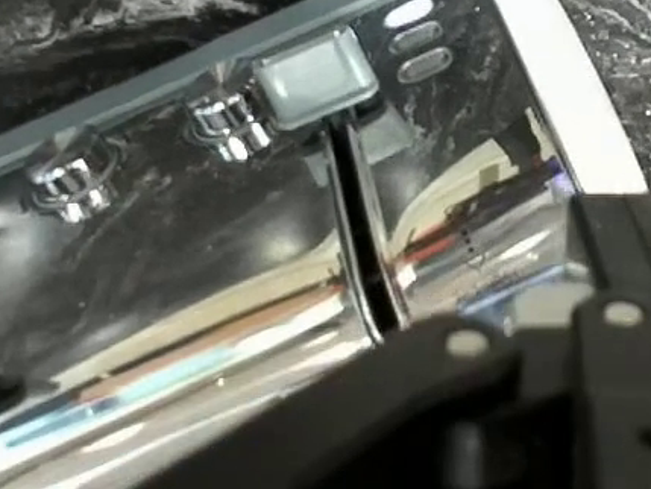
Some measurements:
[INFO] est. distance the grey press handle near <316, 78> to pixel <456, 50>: 4 cm
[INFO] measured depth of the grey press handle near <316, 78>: 33 cm
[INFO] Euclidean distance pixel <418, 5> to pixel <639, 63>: 12 cm
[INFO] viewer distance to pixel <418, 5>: 35 cm
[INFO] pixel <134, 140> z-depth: 36 cm
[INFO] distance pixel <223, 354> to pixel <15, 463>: 6 cm
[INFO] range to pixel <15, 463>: 30 cm
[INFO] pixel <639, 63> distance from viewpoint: 43 cm
